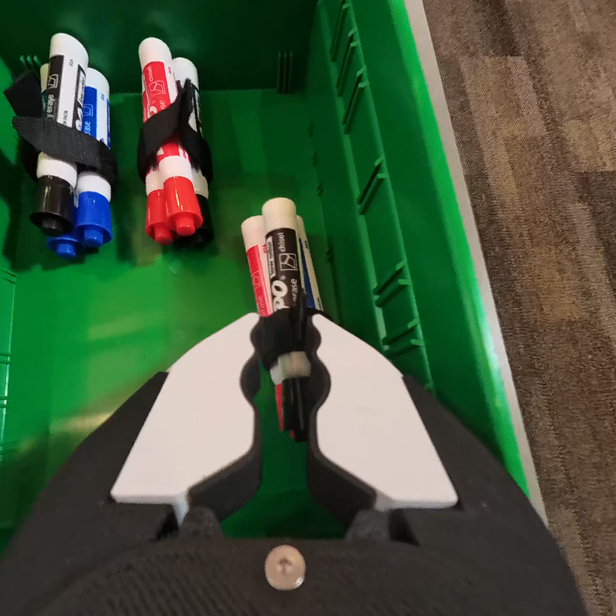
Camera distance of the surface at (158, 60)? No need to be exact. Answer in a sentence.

From where the picture was taken, the surface at (158, 60) is about 8 inches away.

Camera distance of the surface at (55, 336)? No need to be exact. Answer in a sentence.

From where the picture was taken, the surface at (55, 336) is about 7 inches away.

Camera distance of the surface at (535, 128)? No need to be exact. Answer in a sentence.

From where the picture was taken, the surface at (535, 128) is about 50 inches away.

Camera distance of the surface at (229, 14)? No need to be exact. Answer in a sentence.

From where the picture was taken, the surface at (229, 14) is about 8 inches away.

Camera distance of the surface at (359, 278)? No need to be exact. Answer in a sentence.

From where the picture was taken, the surface at (359, 278) is about 7 inches away.

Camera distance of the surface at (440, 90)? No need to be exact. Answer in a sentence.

From where the picture was taken, the surface at (440, 90) is about 11 inches away.

